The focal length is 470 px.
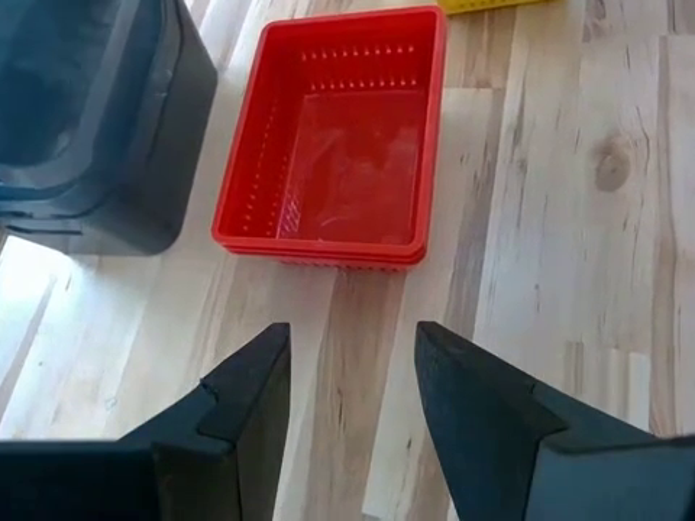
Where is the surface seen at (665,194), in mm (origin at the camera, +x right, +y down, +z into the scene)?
(183, -38, 282)

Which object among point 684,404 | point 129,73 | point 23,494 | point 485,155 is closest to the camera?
point 23,494

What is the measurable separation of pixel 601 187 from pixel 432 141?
0.396 ft

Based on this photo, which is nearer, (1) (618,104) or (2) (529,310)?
(2) (529,310)

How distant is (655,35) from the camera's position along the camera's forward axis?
317 mm

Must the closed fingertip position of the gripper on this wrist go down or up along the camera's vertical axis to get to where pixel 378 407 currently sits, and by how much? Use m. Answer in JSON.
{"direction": "down", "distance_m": 0.065}

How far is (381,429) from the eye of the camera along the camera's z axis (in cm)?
27.0

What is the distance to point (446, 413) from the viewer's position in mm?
89

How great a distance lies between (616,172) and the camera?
29.2cm

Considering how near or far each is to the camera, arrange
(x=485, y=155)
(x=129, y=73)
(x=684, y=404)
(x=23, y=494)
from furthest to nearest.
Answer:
(x=485, y=155) → (x=129, y=73) → (x=684, y=404) → (x=23, y=494)

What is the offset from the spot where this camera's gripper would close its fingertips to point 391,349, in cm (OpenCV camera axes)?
(2.3, 3.3, 17.4)

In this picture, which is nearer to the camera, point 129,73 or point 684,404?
point 684,404

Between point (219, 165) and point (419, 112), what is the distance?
15.4 cm

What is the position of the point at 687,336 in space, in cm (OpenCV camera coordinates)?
(17.7, 4.0, 25.5)

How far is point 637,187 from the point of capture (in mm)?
286

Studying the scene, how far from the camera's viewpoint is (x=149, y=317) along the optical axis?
325 mm

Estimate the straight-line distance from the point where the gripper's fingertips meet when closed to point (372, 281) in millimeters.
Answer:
191

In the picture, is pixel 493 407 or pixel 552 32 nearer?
pixel 493 407

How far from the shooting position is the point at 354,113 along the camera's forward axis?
334mm

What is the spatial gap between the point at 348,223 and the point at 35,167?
0.183 m

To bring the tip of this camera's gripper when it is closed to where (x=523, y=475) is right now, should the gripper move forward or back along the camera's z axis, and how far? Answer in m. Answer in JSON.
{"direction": "back", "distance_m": 0.046}

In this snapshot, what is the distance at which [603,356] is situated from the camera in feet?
0.853

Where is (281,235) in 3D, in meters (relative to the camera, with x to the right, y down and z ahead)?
(-0.045, -0.017, 0.316)

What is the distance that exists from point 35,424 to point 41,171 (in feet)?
0.628

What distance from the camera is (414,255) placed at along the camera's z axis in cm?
22.9

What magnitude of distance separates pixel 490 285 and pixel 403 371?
72mm

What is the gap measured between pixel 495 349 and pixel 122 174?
24.5 centimetres
